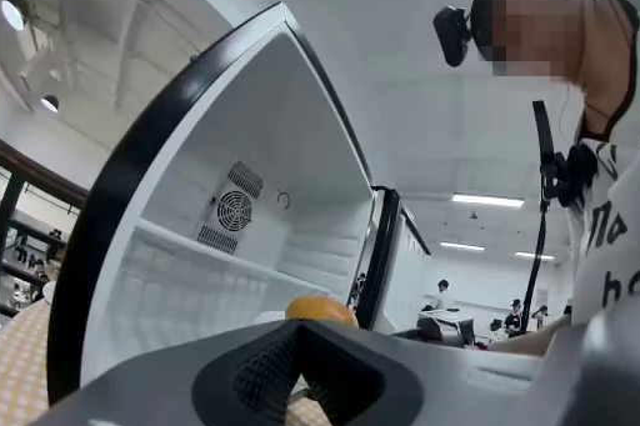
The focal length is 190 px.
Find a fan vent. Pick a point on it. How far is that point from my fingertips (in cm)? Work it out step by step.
Where the fingertips would meet: pixel (319, 316), depth ≈ 11.0 cm
Fan vent: pixel (234, 211), depth ≈ 35.0 cm
Ahead = object depth − fingertip depth = 35.0 − 11.0 = 24.0 cm
Right of the fingertips ≈ -14.7 cm
Down from the fingertips ≈ -8.8 cm
Distance = √(ahead² + right² + down²) = √(24.0² + (-14.7)² + (-8.8)²) = 29.5 cm
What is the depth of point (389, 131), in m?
2.898
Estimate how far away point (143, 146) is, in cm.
8.1
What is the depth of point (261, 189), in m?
0.411
